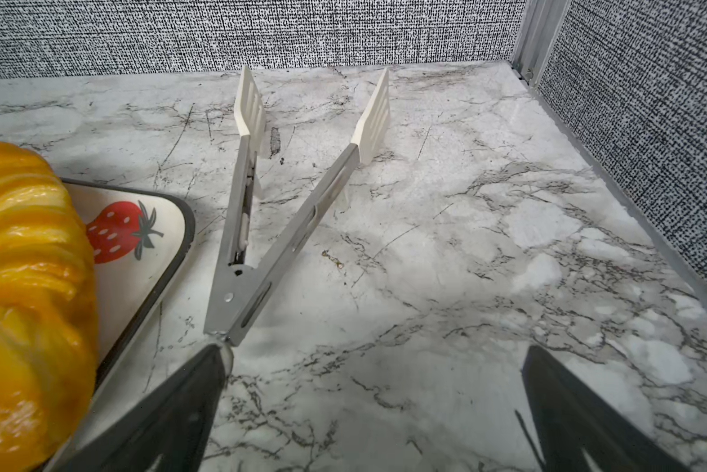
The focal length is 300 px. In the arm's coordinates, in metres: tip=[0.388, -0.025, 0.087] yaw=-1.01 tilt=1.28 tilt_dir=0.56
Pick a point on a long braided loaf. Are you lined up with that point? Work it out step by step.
Long braided loaf: at (18, 259)
Spot straight below the gripper: (372, 424)
Offset right in the picture ~ -0.171 m
Offset up in the picture ~ 0.052 m
Picture right, in the arm's axes = (cos(yaw), sin(yaw)) = (cos(-1.01), sin(-1.01)) = (0.532, -0.847)
Picture up, in the arm's axes = (-sin(yaw), cos(yaw)) = (0.847, 0.532)
Move = offset right * picture right + offset up * picture up = -0.171 * (0.532, -0.847) + 0.052 * (0.847, 0.532) = (-0.047, 0.173) m
Goal = tip + move = (0.388, -0.025) + (-0.047, 0.173) = (0.341, 0.148) m
Length of the move = sqrt((-0.047)**2 + 0.173**2) = 0.179 m
Lined up (within 0.02 m)? 0.179 >= 0.02, so no
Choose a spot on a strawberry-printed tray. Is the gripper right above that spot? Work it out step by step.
Strawberry-printed tray: at (157, 221)
Spot straight below the gripper: (372, 424)
Offset right in the picture ~ -0.157 m
Offset up in the picture ~ 0.114 m
Picture right, in the arm's axes = (cos(yaw), sin(yaw)) = (cos(-1.01), sin(-1.01)) = (0.532, -0.847)
Picture up, in the arm's axes = (-sin(yaw), cos(yaw)) = (0.847, 0.532)
Move = offset right * picture right + offset up * picture up = -0.157 * (0.532, -0.847) + 0.114 * (0.847, 0.532) = (0.013, 0.194) m
Goal = tip + move = (0.388, -0.025) + (0.013, 0.194) = (0.401, 0.169) m
Length of the move = sqrt(0.013**2 + 0.194**2) = 0.194 m
Lined up (within 0.02 m)? 0.194 >= 0.02, so no
